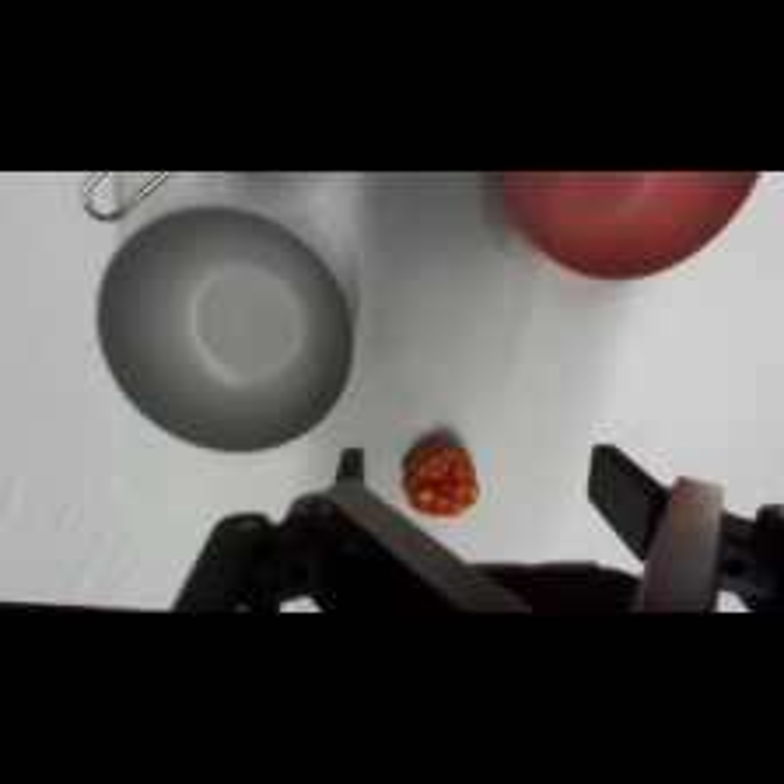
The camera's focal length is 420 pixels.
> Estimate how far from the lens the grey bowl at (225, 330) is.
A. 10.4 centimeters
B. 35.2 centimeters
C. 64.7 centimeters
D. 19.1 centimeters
B.
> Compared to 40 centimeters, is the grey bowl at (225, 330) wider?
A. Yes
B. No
B.
